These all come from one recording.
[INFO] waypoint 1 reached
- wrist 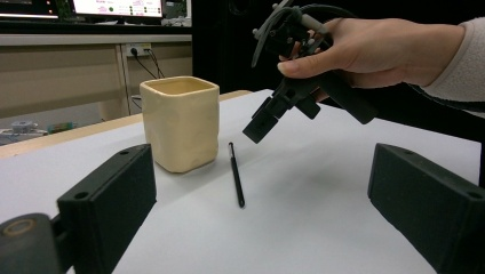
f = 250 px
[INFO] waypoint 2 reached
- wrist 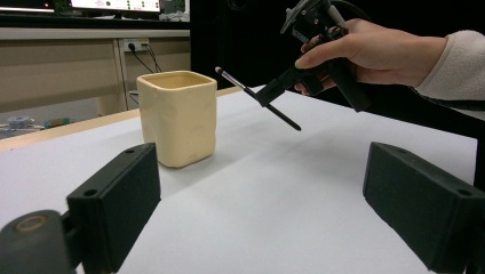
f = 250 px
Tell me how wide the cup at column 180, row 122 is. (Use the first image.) ~9.8 cm
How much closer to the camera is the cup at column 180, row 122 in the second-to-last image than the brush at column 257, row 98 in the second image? 6.8 cm
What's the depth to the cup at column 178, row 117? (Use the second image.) ~29.0 cm
